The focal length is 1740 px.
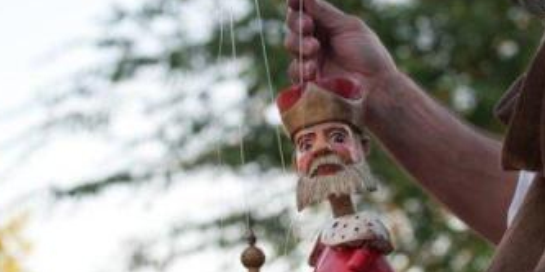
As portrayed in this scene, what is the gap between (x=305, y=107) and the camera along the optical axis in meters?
2.56

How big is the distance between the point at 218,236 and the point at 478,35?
2.15 m

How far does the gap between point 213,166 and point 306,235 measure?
1.50m

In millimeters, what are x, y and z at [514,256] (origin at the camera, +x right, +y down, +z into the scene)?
(341, 169, 2443)

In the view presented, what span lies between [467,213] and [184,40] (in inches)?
349

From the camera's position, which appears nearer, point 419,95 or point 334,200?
point 334,200

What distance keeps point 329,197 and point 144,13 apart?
9.42 metres

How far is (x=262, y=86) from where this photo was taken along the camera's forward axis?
35.1 ft

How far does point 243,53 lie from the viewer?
448 inches

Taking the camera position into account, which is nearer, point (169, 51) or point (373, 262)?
point (373, 262)

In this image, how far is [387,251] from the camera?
2.53m

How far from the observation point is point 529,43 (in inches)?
439

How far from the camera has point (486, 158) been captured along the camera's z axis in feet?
9.84

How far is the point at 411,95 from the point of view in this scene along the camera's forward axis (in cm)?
301

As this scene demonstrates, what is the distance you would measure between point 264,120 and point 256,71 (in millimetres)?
922

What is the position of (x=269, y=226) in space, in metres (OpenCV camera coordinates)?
(-0.02, 0.56, 10.68)

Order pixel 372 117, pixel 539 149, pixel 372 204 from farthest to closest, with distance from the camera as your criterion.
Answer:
pixel 372 204, pixel 372 117, pixel 539 149

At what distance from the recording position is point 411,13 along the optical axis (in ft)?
37.0

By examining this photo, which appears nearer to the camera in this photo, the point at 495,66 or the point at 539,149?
the point at 539,149

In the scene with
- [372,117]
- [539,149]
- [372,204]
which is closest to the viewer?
[539,149]

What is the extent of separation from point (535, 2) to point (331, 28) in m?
0.36

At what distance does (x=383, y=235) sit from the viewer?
251cm

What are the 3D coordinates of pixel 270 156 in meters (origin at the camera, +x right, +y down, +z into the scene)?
(-0.01, 0.13, 11.39)
